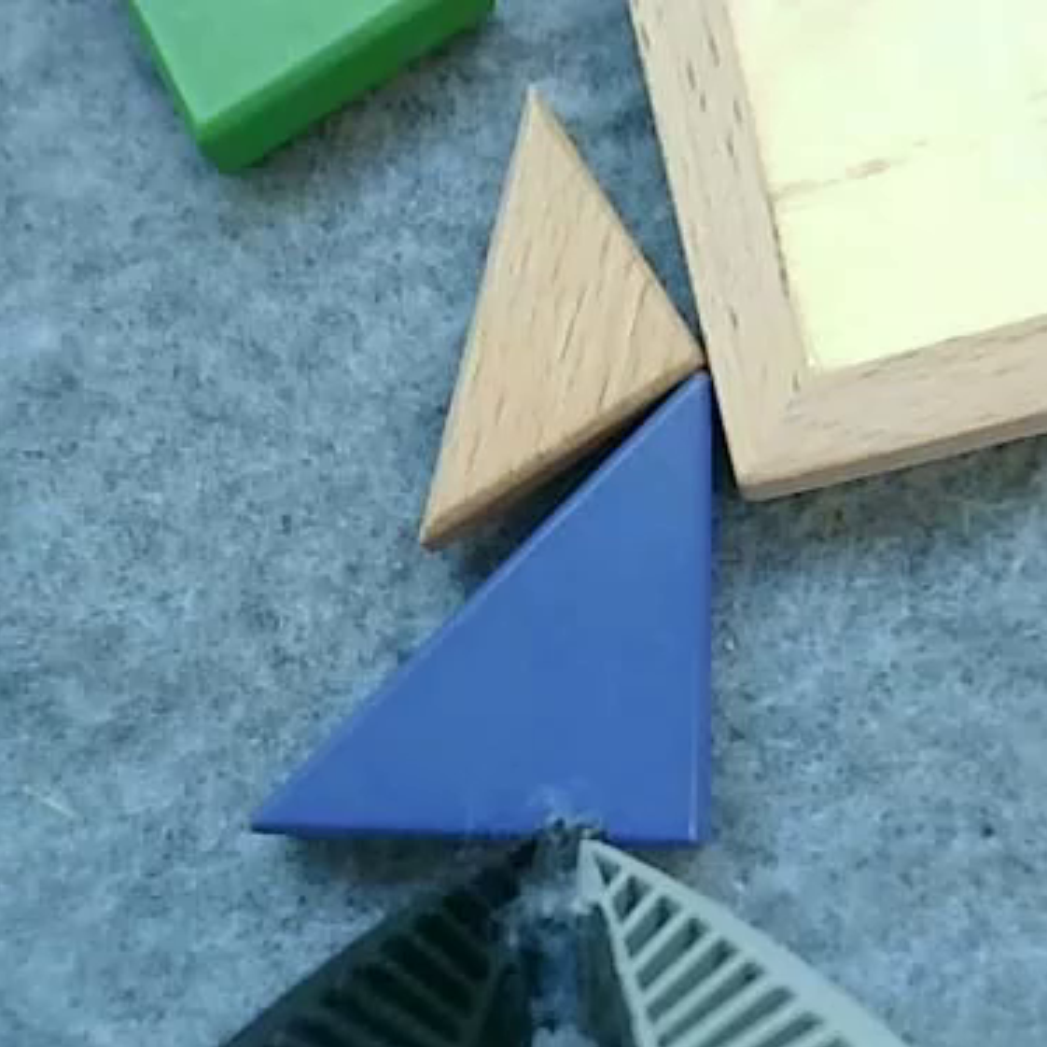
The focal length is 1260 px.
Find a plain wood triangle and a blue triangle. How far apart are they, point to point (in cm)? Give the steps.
Plain wood triangle: at (580, 342), depth ≈ 12.5 cm
Blue triangle: at (550, 706), depth ≈ 12.2 cm
Gap in the image plane ≈ 3.6 cm
Depth gap = 12.5 − 12.2 = 0.3 cm
Straight-line distance = √(gap in the image plane² + depth gap²) = √(3.6² + 0.3²) = 3.6 cm
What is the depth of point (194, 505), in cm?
13.9
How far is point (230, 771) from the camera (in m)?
0.137
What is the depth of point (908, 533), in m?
0.127
